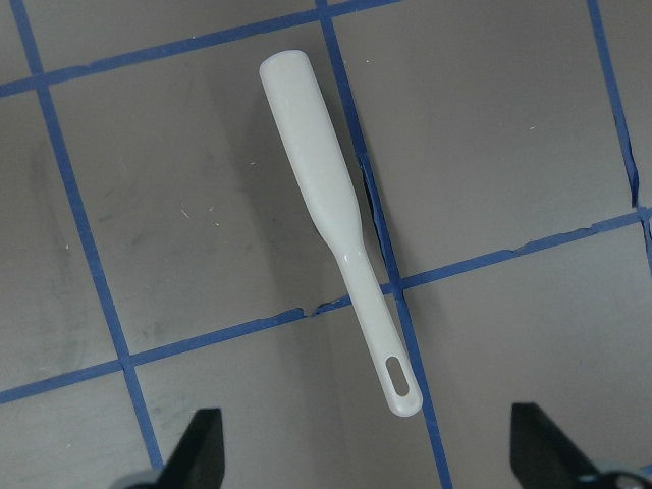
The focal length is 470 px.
Need depth of the surface at (x=66, y=465) from the camera. Answer in centimetres.
39.5 cm
Between the surface at (x=275, y=115) and the surface at (x=181, y=32), how far is it, in centimetres?
11.5 cm
Could you estimate how far the surface at (x=275, y=115) is from the camera, in centimetres?
34.8 cm
The surface at (x=181, y=32) is how far from the camera, in centimetres?
38.1 cm
Estimate the camera's range to the surface at (x=341, y=143). Answer in centimetres.
39.8 cm
How far does the camera sit from the surface at (x=67, y=456), in centimetres?
39.5 cm
How far is the surface at (x=341, y=143) from the surface at (x=64, y=182), in centimetres?
22.7 cm
